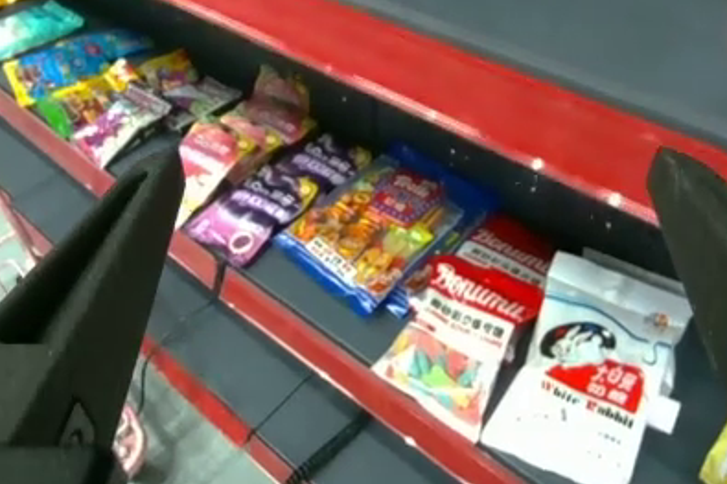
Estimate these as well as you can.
Prompt: Need to know how long the white snack bag at (571, 416) is before moving on.
(A) 8.4 inches (B) 2.0 inches (C) 0.9 inches (D) 4.1 inches
Response: A

Prompt: Could you estimate how far the white snack bag at (571, 416) is from the camera?
(A) 22.9 inches (B) 12.7 inches
Response: A

